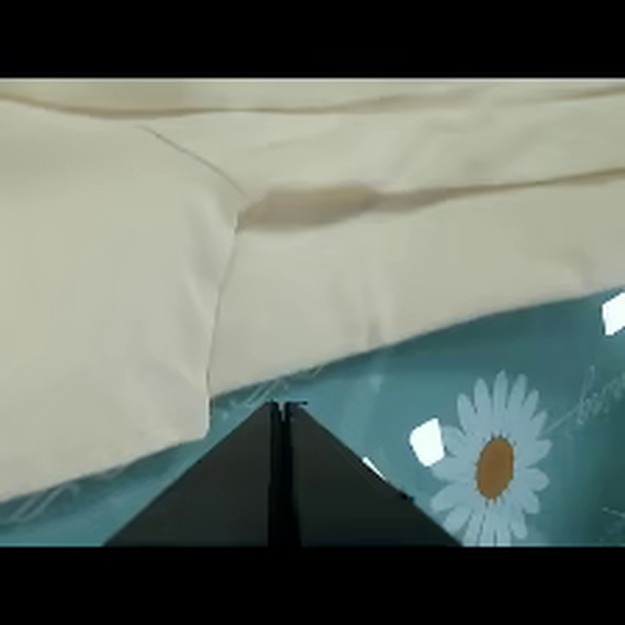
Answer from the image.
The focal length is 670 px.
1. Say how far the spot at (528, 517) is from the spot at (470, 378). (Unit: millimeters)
approximately 119 mm
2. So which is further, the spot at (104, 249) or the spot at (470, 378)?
the spot at (470, 378)
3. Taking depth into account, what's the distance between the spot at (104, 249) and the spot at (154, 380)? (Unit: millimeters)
approximately 58 mm
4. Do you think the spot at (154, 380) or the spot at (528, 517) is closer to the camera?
the spot at (154, 380)
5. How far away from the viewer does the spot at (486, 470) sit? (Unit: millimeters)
approximately 418 mm
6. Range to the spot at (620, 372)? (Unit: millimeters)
approximately 511 mm
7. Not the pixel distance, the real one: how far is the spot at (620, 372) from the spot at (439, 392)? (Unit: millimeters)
approximately 207 mm
